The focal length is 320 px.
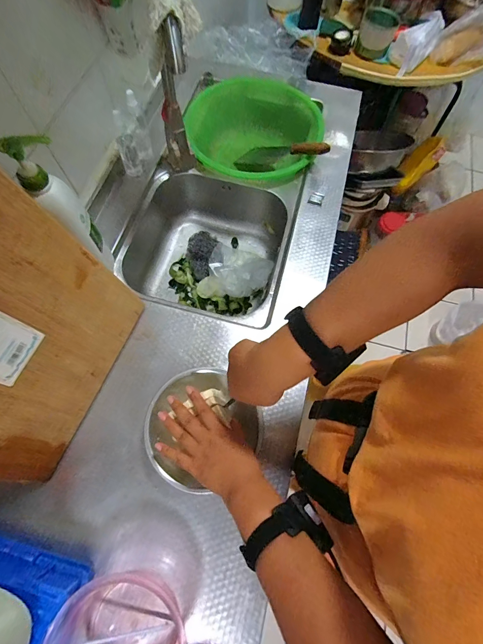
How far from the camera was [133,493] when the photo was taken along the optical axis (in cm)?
51.3

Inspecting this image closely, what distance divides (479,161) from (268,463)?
193.2cm

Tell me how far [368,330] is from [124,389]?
454 mm

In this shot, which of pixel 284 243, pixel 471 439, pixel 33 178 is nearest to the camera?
pixel 471 439

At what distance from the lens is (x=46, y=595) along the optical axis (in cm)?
40.5

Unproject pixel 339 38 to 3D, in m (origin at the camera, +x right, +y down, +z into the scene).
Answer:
(0.276, -0.799, 0.868)

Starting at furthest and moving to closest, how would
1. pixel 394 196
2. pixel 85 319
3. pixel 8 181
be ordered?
pixel 394 196 → pixel 85 319 → pixel 8 181

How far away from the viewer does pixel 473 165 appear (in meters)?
1.636

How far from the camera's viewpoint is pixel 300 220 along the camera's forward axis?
0.740m

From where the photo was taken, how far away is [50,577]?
43.9cm

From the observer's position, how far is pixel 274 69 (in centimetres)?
89.0

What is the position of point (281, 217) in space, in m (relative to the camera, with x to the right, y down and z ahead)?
(0.110, -0.285, 0.848)

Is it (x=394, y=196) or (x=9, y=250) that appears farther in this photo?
(x=394, y=196)

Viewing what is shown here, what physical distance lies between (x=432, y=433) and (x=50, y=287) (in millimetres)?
480

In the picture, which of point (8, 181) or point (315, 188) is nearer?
point (8, 181)

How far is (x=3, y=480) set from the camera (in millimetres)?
443

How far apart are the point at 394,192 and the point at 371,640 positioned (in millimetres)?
1517

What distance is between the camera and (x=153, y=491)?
20.38 inches

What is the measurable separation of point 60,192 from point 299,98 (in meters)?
0.704

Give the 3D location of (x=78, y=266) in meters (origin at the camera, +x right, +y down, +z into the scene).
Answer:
(-0.247, -0.085, 0.477)

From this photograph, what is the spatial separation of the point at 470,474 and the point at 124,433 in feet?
1.661

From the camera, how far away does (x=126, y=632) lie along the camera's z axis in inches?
17.80

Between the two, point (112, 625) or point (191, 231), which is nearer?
point (112, 625)
